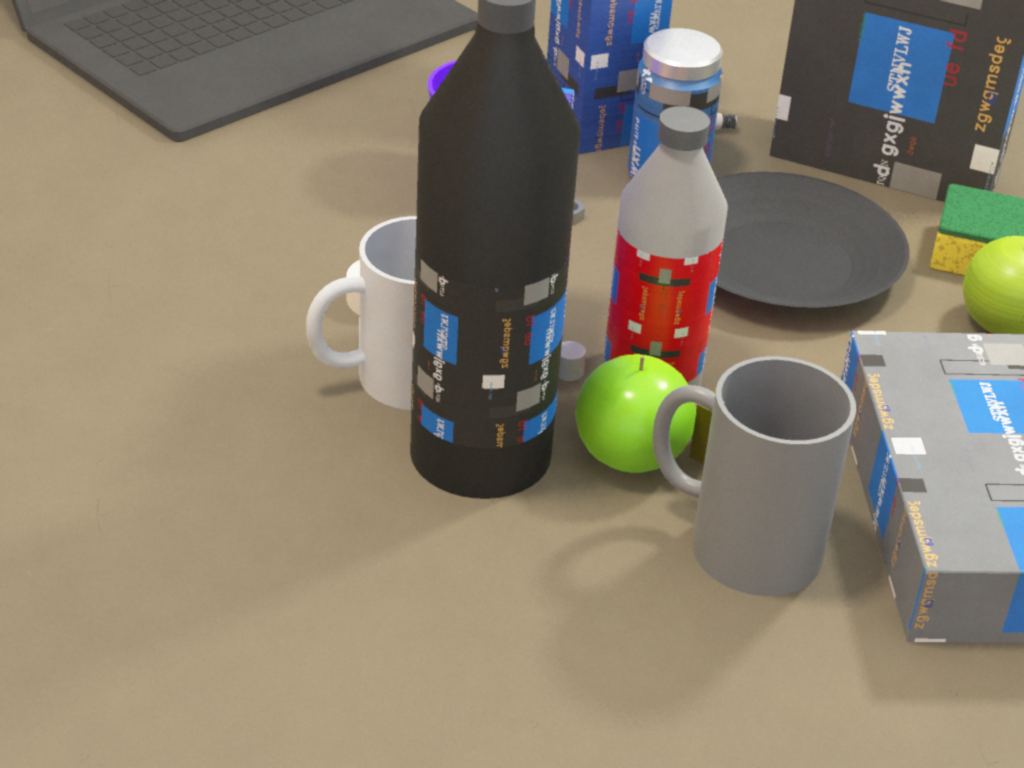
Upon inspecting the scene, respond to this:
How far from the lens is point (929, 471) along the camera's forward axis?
1.060 meters

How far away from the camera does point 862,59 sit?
135.8 centimetres

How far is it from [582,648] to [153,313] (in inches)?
15.96

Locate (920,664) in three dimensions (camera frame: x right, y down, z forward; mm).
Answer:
(226, 155, 1015)

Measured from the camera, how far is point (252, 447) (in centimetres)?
112.8

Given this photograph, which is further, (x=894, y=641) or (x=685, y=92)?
(x=685, y=92)

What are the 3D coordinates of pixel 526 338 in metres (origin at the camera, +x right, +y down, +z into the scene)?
(0.008, -0.026, 1.035)

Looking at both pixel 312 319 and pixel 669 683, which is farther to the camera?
pixel 312 319

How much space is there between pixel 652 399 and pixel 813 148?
16.11 inches

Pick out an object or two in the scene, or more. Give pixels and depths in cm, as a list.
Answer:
- bottle (668, 251): 110.9 cm
- plate (806, 241): 133.7 cm

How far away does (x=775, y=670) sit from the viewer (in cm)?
100.5

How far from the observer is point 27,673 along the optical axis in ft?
3.196

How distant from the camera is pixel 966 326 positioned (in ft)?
4.170

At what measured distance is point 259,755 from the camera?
3.081 ft

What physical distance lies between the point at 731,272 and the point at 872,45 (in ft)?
0.683

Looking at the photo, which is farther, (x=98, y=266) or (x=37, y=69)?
(x=37, y=69)

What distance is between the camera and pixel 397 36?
153.4cm

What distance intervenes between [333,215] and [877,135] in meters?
0.416
